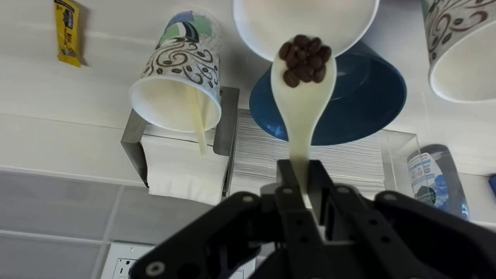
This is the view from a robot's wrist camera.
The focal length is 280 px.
Find the true width of the patterned cup at x=181, y=67.
[A] 4 cm
[B] 7 cm
Answer: B
How long would the patterned cup at x=181, y=67 be if I held it up to a ruler?
[A] 18 cm
[B] 12 cm
Answer: B
Which one's further back, the packet or the patterned cup at x=181, y=67?
[A] the packet
[B] the patterned cup
Answer: A
